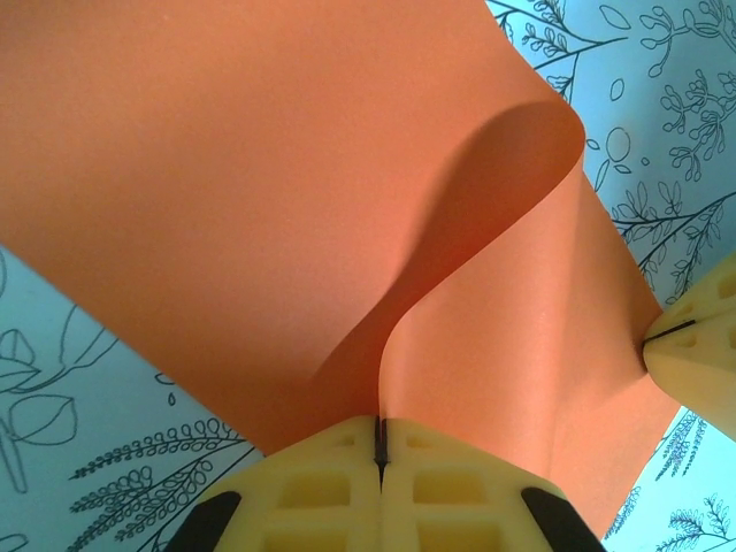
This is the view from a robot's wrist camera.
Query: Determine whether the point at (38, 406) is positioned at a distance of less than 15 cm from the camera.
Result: Yes
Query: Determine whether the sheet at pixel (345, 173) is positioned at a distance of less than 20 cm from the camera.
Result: Yes
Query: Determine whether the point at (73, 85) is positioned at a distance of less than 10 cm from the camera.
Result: Yes
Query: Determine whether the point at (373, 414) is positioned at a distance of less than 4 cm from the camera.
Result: No
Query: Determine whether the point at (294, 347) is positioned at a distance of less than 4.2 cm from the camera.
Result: No
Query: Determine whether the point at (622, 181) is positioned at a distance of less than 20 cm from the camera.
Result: Yes
